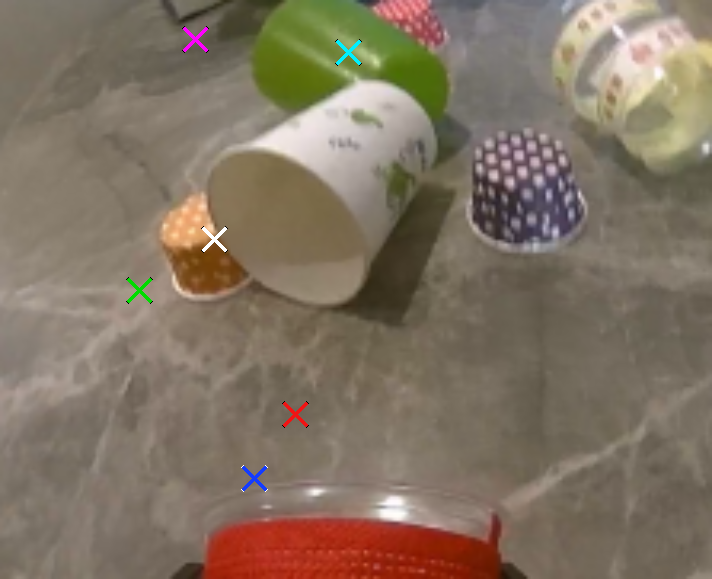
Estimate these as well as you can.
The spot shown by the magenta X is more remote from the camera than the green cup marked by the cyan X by 0.236 m.
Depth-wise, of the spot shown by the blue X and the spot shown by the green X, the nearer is the spot shown by the blue X.
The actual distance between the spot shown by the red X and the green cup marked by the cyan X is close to 0.167 m.
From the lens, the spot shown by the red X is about 0.227 m away.
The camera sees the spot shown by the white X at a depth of 0.267 m.
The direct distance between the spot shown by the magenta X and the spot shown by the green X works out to 0.314 m.
